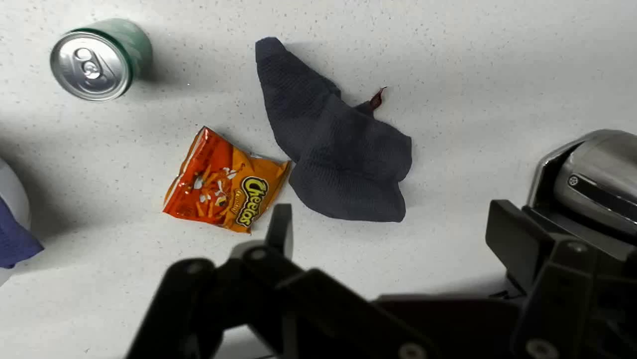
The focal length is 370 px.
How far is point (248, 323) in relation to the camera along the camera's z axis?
0.12 metres

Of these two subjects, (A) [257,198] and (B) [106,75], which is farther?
(A) [257,198]

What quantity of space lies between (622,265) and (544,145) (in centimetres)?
49.2

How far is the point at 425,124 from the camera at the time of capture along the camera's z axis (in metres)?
0.48

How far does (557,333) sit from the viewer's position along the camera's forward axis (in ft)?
0.24

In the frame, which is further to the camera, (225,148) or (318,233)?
(318,233)

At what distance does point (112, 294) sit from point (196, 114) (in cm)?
28.7

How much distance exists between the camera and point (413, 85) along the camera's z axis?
44.9 cm

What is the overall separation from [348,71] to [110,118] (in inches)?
10.47

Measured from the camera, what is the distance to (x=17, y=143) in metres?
0.38

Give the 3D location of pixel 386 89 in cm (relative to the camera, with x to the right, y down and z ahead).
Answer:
(8.0, -11.1, 44.3)

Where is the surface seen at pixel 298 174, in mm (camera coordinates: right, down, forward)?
(-28, -8, 446)

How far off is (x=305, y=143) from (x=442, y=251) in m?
0.32

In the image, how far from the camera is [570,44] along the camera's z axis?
1.541 ft

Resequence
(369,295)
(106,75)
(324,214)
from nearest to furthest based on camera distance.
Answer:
1. (106,75)
2. (324,214)
3. (369,295)

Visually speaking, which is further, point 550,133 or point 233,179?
point 550,133

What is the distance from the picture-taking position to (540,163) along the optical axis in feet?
1.80

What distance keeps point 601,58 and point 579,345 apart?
566 mm

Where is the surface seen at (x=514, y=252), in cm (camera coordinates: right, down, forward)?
(7.4, 2.7, 13.9)

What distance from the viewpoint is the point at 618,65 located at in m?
0.50

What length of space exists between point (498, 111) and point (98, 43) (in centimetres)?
46.3

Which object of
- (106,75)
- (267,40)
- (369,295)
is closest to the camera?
(106,75)

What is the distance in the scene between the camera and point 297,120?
0.42m
